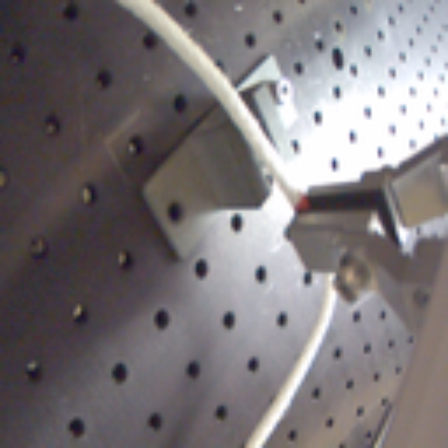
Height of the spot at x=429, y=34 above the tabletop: 0.00 meters
